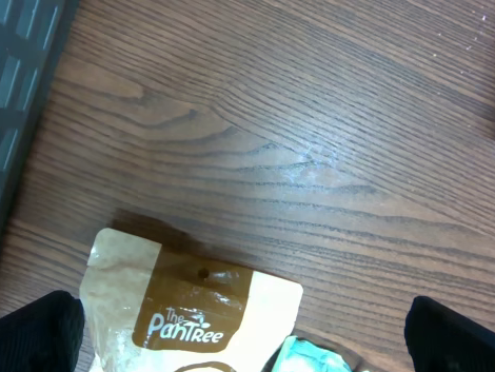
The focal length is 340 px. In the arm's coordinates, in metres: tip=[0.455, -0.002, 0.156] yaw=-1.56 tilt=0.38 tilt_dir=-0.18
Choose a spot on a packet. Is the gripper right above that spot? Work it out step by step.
Packet: pixel (191, 315)
Where the gripper would land: (221, 218)
Offset right in the picture ~ -0.021 m
Offset up in the picture ~ -0.061 m
Picture right, in the arm's axes = (cos(yaw), sin(yaw)) = (cos(-1.56), sin(-1.56)) = (0.011, -1.000)
Picture up, in the arm's axes = (-sin(yaw), cos(yaw)) = (1.000, 0.011)
Move = offset right * picture right + offset up * picture up = -0.021 * (0.011, -1.000) + (-0.061) * (1.000, 0.011) = (-0.061, 0.020) m
New position = tip + move = (0.455, -0.002) + (-0.061, 0.020) = (0.394, 0.018) m
Length of the move = sqrt((-0.061)**2 + 0.020**2) = 0.064 m
Lined up (within 0.02 m)? 0.064 >= 0.02, so no
